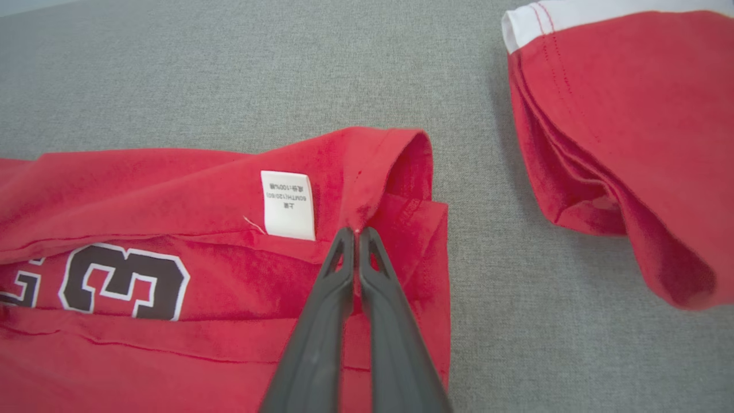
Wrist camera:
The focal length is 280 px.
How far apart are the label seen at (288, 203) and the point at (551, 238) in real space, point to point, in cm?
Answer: 13.7 centimeters
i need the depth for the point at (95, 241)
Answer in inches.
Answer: 6.2 inches
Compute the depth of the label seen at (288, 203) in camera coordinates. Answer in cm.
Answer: 14.2 centimeters
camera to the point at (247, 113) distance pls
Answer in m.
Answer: 0.188 meters
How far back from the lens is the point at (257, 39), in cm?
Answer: 22.0 centimeters
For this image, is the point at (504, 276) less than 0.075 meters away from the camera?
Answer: No
